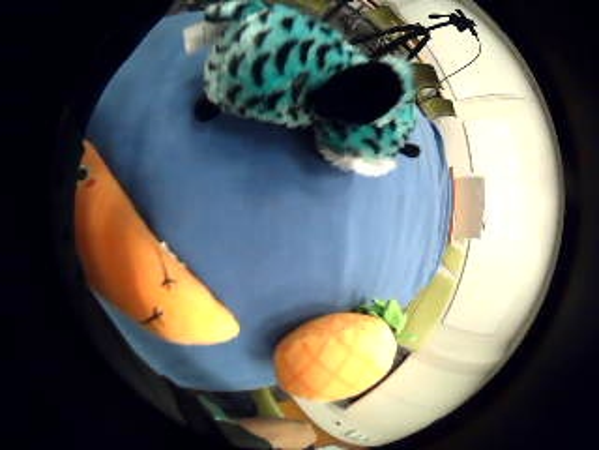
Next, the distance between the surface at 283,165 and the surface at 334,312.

~0.139 m

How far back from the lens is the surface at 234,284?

About 0.077 m from the camera.

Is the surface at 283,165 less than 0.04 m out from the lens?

no

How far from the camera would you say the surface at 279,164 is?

Roughly 0.085 m from the viewpoint.

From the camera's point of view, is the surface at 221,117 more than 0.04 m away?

yes

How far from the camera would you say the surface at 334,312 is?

Somewhere near 0.121 m.

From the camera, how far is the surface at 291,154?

Its depth is about 0.088 m.

